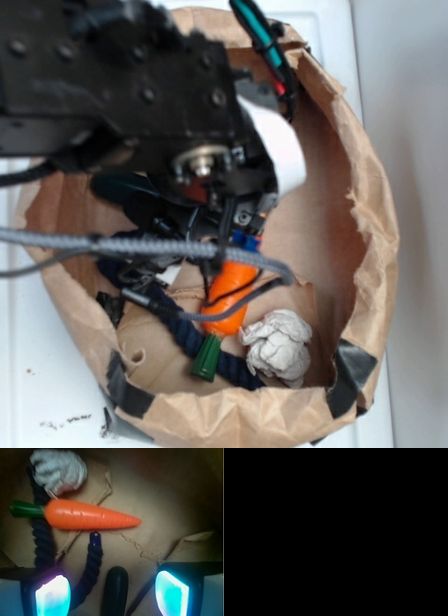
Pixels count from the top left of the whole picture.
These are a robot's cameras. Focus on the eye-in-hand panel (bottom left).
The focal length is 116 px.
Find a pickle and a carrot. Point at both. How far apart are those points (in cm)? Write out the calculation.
Pickle: pixel (115, 591), depth ≈ 12.8 cm
Carrot: pixel (91, 518), depth ≈ 11.9 cm
Difference in the image plane ≈ 8.5 cm
Depth difference = 12.8 - 11.9 = 0.9 cm
Distance = √(difference in the image plane² + depth difference²) = √(8.5² + 0.9²) = 8.5 cm
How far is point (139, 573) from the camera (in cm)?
15.0
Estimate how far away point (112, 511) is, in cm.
12.6
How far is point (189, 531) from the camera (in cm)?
14.3
